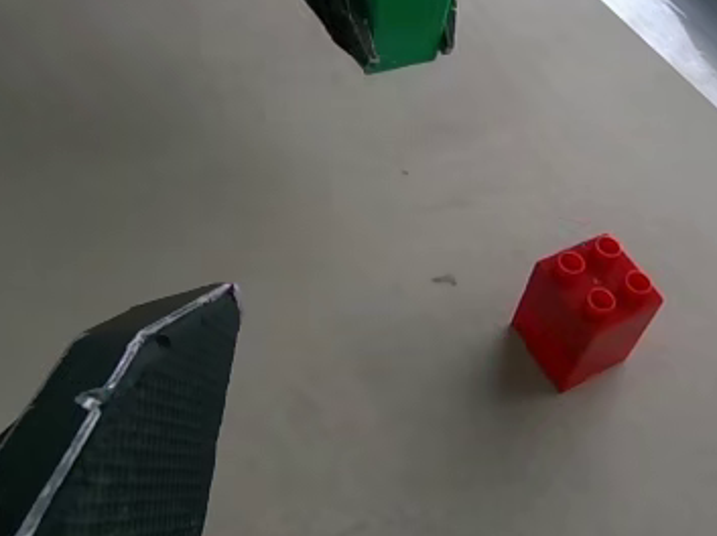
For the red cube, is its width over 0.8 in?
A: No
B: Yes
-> B
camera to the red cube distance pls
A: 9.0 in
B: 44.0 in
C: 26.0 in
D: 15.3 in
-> A
